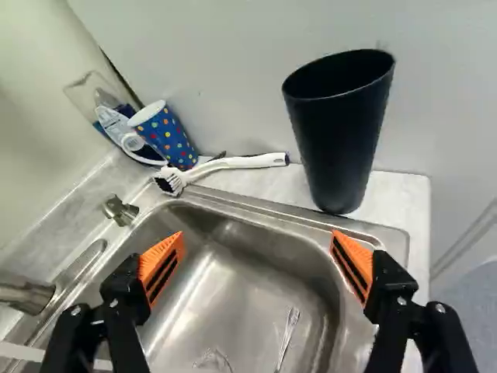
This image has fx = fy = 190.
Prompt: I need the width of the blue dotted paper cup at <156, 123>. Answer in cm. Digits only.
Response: 7.6

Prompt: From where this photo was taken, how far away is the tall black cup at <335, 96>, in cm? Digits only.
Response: 13.3

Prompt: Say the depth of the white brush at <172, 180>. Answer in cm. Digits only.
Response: 37.6

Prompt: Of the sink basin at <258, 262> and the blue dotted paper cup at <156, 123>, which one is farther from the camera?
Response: sink basin

